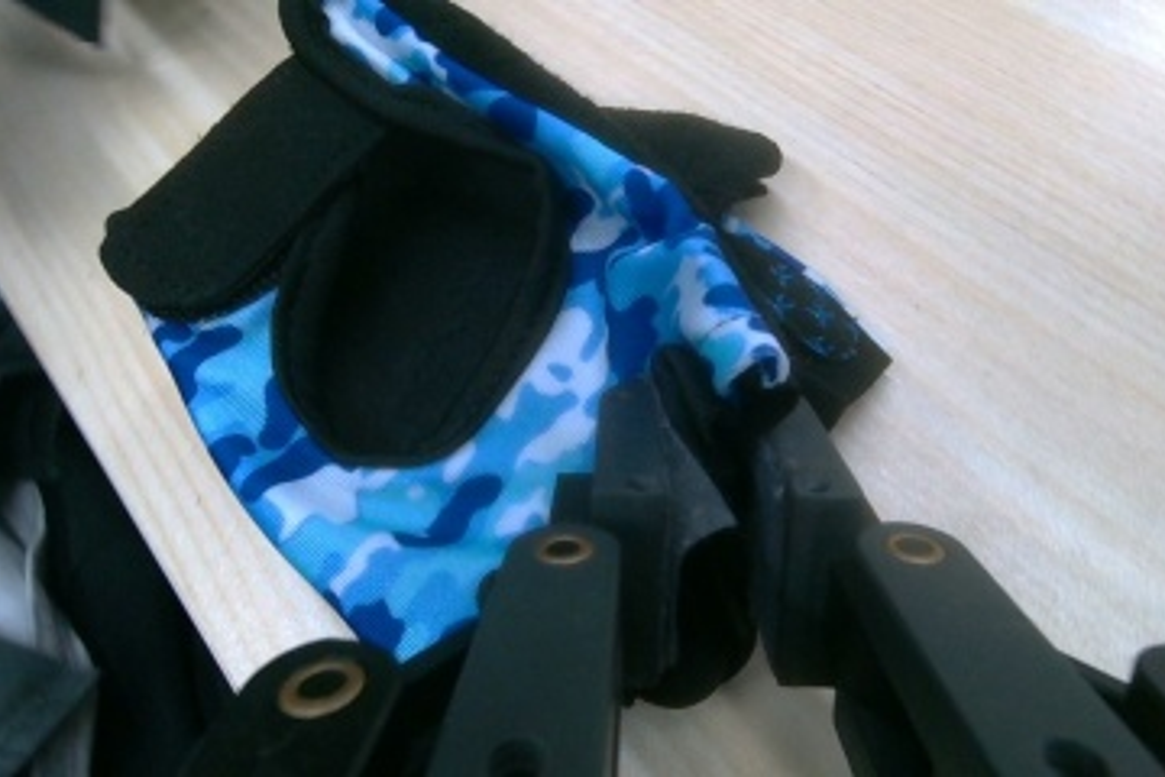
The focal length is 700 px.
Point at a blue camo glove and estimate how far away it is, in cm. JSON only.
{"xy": [419, 257], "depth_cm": 9.7}
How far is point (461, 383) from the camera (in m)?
0.093
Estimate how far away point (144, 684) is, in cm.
22.0
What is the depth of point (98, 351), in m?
0.149
